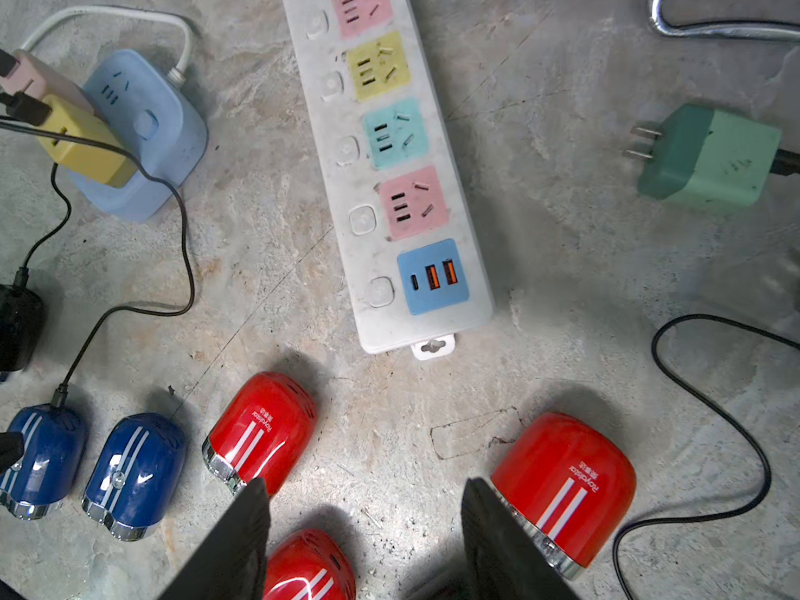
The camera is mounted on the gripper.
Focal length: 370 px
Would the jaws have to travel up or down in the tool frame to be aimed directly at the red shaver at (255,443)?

In the end effector's frame, the vertical direction toward the red shaver at (255,443) is down.

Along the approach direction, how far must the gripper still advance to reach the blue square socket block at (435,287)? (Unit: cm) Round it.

Around 12 cm to go.

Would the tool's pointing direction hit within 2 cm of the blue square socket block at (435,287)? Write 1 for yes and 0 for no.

0

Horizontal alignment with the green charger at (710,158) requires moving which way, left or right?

I'm going with right.

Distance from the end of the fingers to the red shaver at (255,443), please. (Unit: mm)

About 146 mm straight-line.

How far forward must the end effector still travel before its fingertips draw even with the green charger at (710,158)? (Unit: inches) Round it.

It's 5 in.

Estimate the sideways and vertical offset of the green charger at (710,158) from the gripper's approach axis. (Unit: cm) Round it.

You'd move 18 cm to the right and 6 cm up.

